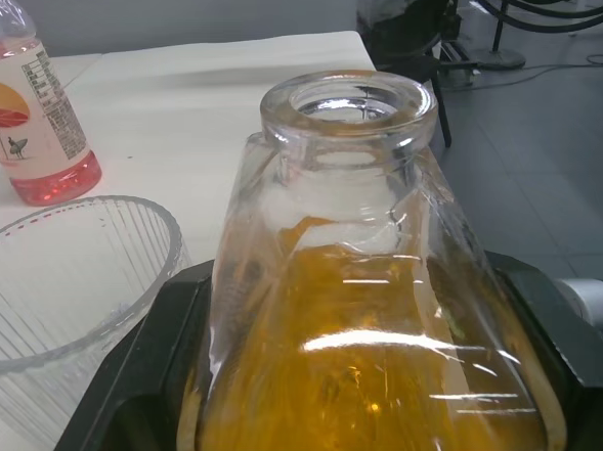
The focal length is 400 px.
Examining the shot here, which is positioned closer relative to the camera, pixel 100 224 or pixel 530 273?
pixel 530 273

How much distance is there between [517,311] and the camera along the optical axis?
67mm

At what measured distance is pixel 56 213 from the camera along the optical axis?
145 mm

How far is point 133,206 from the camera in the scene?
150mm

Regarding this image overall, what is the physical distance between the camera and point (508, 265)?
0.240 ft

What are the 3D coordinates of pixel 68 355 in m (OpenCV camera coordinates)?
(-0.057, 0.031, 0.097)

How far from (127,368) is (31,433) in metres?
0.093

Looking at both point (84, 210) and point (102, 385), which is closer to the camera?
point (102, 385)

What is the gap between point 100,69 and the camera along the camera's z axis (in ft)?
1.876

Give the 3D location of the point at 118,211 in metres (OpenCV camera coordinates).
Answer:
(-0.069, -0.005, 0.152)

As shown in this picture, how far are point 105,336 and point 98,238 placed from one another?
0.072 meters

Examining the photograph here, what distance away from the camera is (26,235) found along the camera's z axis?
0.138m

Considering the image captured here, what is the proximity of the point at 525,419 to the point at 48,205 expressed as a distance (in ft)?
1.149

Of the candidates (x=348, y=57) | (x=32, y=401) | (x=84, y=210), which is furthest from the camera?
(x=348, y=57)

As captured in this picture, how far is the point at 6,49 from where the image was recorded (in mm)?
253

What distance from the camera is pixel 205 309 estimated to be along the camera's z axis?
0.227 ft

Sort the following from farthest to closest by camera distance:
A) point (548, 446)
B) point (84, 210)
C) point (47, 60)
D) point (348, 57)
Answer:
point (348, 57)
point (47, 60)
point (84, 210)
point (548, 446)

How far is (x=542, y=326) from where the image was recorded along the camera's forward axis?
0.062 m

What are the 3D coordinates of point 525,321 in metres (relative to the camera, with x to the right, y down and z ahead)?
(0.037, 0.016, 0.065)

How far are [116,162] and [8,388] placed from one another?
28.5 cm

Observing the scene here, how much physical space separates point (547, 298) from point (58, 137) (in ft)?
1.061

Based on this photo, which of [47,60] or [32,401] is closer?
[32,401]

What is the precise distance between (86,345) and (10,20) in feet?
0.846
